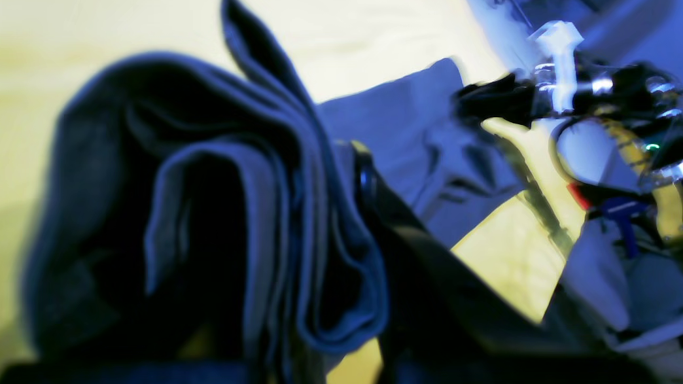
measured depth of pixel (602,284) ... 1255 mm.
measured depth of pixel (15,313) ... 150 mm.
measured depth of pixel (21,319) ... 150 mm.
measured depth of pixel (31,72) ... 195 mm.
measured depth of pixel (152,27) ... 258 mm.
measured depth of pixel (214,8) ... 305 mm.
